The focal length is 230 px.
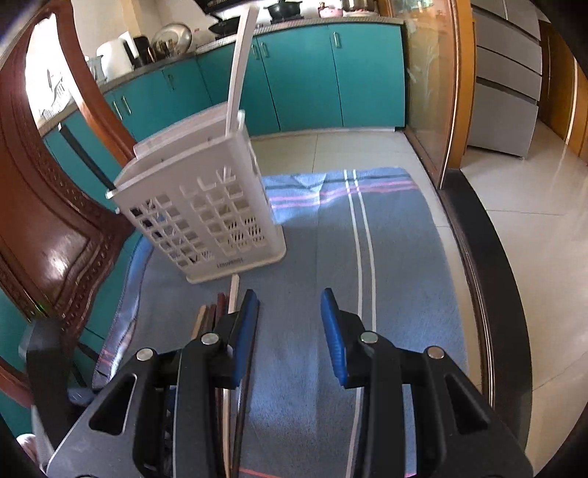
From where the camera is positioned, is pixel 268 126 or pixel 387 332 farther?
pixel 268 126

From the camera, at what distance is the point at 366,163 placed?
43.07 inches

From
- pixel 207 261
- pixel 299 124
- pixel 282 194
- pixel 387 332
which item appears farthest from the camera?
pixel 299 124

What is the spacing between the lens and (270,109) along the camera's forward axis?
1290 mm

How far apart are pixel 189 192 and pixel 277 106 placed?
135.7cm

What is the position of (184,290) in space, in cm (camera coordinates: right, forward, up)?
(-13.5, 26.0, -6.5)

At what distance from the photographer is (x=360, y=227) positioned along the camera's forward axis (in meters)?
0.254

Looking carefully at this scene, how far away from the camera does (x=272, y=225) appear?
23.6cm

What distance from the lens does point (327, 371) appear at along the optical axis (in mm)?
168

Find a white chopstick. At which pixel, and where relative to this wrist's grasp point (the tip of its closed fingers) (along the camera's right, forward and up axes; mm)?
(240, 66), offset (-30, -27, 138)

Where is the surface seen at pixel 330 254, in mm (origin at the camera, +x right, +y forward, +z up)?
(43, 244, -17)

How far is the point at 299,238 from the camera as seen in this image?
0.893 feet

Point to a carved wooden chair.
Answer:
(48, 220)

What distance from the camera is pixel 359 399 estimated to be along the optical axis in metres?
0.144

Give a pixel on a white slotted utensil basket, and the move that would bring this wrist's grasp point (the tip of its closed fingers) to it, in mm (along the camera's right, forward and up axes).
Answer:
(206, 220), offset (-81, 76, 54)

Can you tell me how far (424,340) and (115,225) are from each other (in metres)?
0.382

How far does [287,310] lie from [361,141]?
1.313 meters

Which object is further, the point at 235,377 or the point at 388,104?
the point at 388,104

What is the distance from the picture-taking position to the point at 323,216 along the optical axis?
11.10 inches

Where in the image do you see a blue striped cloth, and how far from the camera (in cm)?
(301, 258), 25.3 cm

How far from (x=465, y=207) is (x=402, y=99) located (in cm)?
80.5
